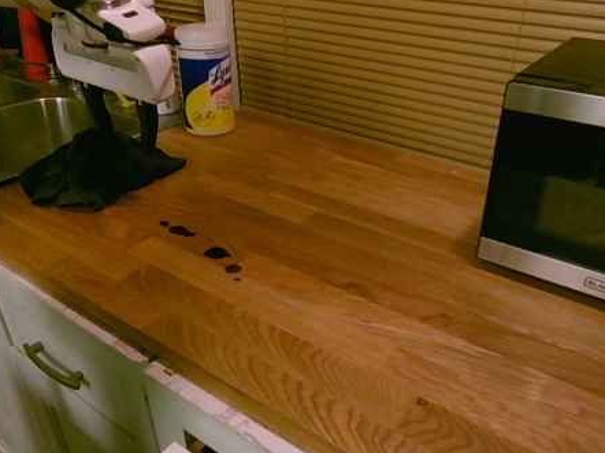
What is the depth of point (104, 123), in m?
0.817
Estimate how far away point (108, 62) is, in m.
0.718
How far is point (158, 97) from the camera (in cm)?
70.6
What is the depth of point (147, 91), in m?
0.707
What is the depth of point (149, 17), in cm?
68.2
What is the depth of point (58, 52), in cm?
76.3
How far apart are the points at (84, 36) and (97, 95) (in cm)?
12.1
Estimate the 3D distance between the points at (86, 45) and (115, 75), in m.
0.049
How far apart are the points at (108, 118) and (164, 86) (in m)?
0.164
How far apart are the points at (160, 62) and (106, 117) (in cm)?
17.6
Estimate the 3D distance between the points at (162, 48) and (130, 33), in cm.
4.8
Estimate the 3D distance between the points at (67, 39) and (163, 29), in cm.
15.1
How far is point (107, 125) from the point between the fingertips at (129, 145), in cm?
4.6
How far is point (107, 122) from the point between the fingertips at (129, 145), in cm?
4.8
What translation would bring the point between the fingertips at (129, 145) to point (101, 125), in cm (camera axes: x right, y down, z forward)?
-3.9, -3.0, -0.8
